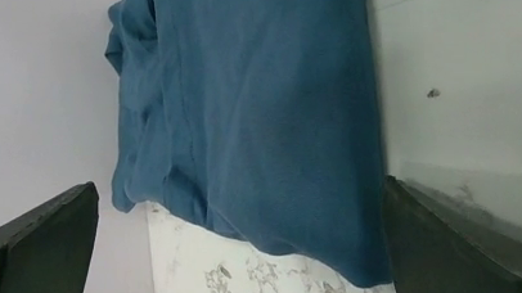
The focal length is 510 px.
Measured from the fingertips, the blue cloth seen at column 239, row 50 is seventy-six millimetres away.
